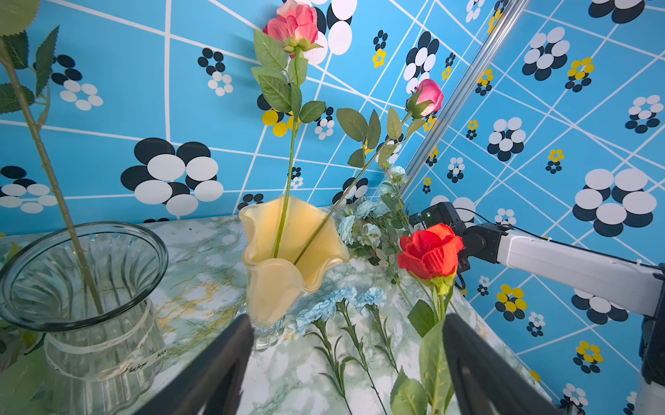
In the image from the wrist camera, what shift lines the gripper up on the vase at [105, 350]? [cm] Getting the TCP in line with the vase at [105, 350] takes 21.9 centimetres to the left and 12.8 centimetres down.
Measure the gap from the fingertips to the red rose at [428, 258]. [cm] Measured at the fingertips, my distance to the red rose at [428, 258] is 17.9 centimetres.
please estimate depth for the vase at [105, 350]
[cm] The depth of the vase at [105, 350] is 21.4 centimetres.
